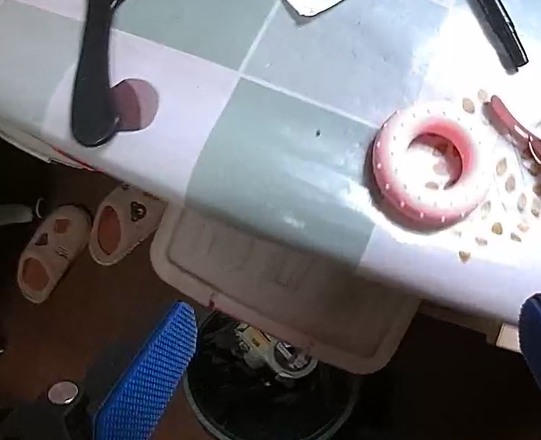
The depth of the point at [402, 362] is 91.4cm.
The straight-line distance between the point at [537, 98] and the point at [458, 63] is 5.7cm.
The camera depth at the point at [458, 63] is 23.6cm.
The camera sees the point at [442, 344] at a depth of 91.5cm.
In camera coordinates, the point at [537, 98] has a depth of 23.1cm.
